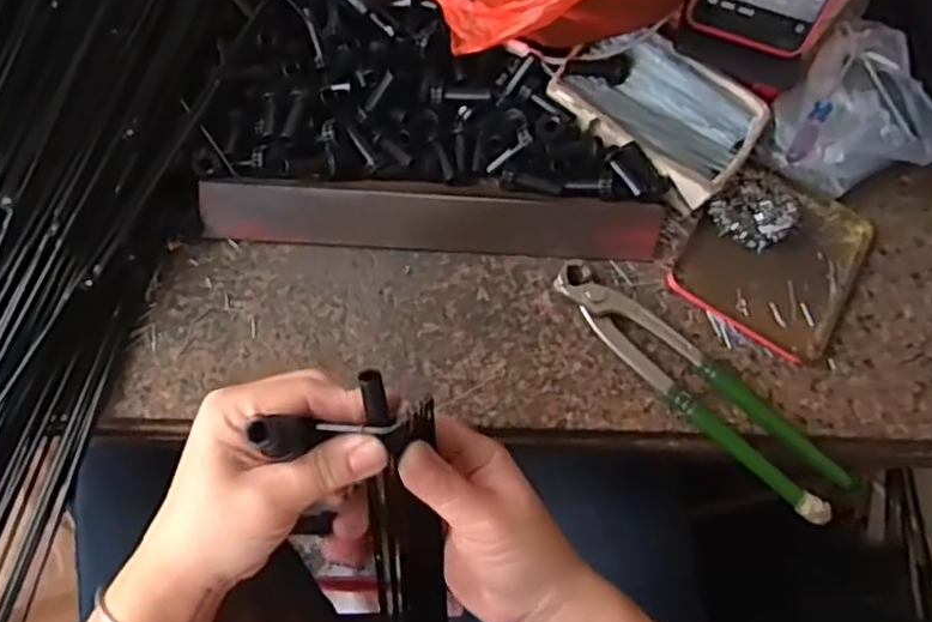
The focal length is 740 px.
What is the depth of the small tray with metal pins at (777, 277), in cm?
47.7
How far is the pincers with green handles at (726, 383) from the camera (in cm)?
44.2
